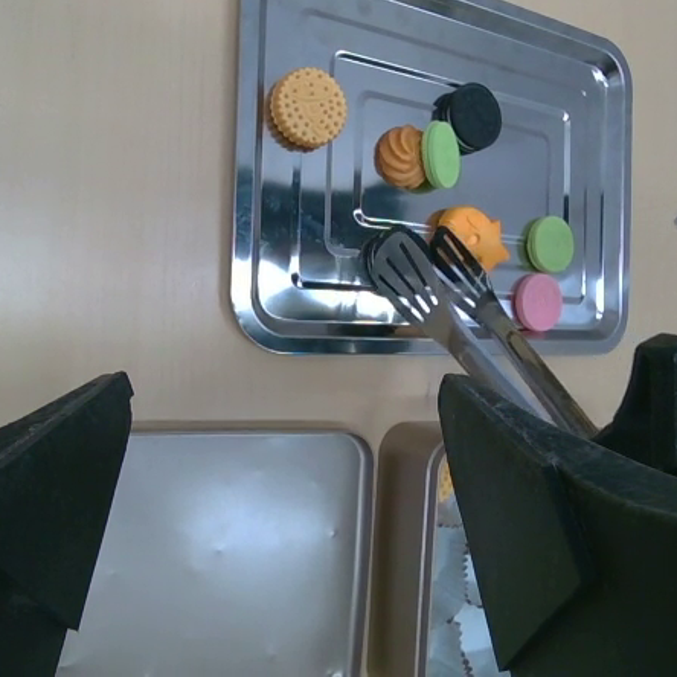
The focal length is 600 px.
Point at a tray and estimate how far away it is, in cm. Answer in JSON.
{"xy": [400, 35], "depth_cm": 40.5}
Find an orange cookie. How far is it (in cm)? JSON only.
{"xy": [308, 105], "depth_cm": 36.0}
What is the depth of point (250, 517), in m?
0.356
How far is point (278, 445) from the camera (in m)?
0.364
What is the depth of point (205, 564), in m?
0.344
